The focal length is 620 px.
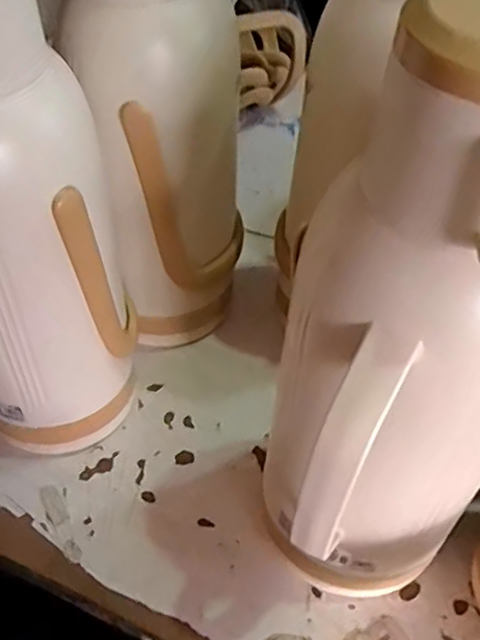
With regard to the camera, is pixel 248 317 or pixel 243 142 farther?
pixel 243 142

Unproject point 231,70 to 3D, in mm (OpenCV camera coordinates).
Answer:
(-9, -195, 524)

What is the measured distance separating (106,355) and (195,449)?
0.470 ft

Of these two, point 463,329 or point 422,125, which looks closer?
point 422,125

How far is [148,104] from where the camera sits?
50.3cm

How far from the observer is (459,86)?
262mm

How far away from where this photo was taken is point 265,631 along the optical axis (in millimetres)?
484

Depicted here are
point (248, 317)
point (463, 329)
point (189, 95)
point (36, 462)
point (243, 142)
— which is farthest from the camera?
point (243, 142)

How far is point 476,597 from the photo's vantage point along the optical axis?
0.514 m

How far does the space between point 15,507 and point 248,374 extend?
27.7cm

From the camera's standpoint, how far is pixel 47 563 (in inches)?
20.59

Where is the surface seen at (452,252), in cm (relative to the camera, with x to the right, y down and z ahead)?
(9.1, -2.7, 28.5)

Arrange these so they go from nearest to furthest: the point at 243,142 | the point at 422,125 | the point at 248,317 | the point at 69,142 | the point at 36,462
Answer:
the point at 422,125 → the point at 69,142 → the point at 36,462 → the point at 248,317 → the point at 243,142

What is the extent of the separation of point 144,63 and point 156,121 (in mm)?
41

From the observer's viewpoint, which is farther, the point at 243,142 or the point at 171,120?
the point at 243,142

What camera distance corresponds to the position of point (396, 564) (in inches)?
18.00

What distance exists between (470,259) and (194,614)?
1.212 feet

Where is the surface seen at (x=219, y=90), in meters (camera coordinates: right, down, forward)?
(-0.018, -0.180, 0.525)

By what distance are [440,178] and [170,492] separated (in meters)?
0.403

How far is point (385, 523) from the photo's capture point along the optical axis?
411mm

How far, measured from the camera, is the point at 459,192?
0.887 ft

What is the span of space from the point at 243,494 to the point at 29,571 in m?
0.210

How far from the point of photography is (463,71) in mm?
260
